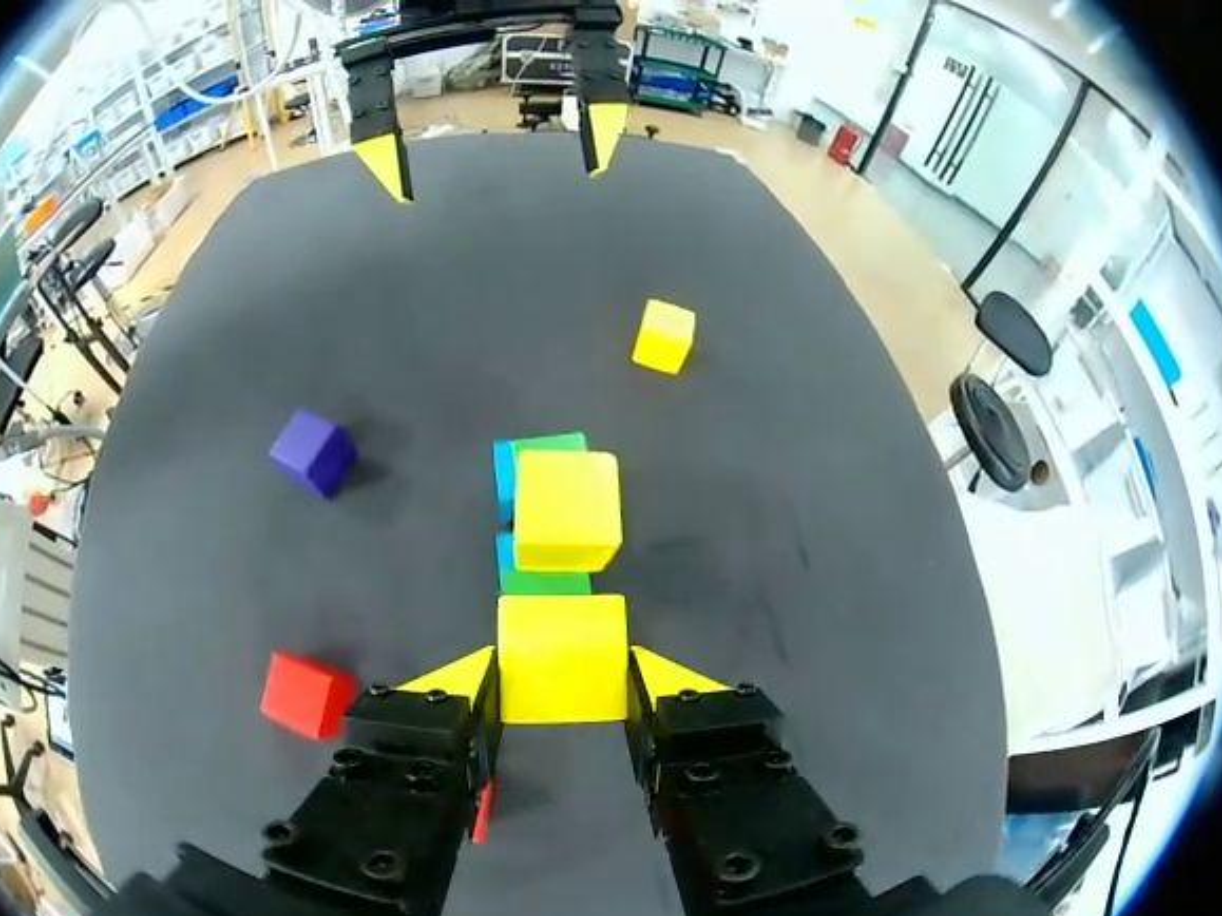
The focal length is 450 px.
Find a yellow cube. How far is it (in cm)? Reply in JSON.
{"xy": [568, 497], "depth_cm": 12.7}
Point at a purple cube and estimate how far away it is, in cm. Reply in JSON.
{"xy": [315, 448], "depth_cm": 18.8}
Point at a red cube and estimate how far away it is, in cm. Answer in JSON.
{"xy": [309, 695], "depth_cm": 14.2}
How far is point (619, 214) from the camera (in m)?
0.35
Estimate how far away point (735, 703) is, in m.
0.07
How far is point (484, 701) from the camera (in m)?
0.08
